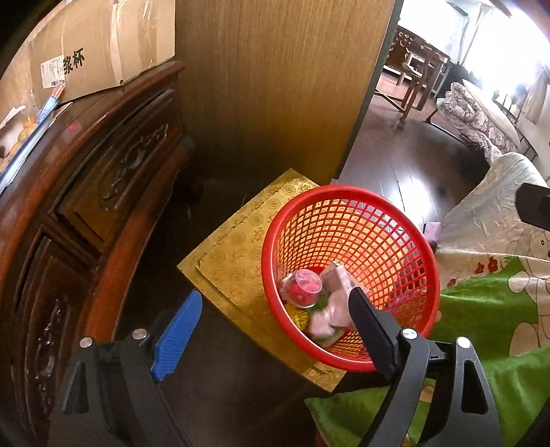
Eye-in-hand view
Question: Given 63 cm, is point [210, 110] nearer the camera than that?
Answer: Yes.

Question: Given 70 cm, is point [428, 110] nearer the camera than that?
Answer: No.

Question: Given 14 cm, is point [163, 105] nearer the camera than that?
Answer: No.

Question: Given 70 cm, is point [367, 112] nearer the camera than that?
Answer: No.

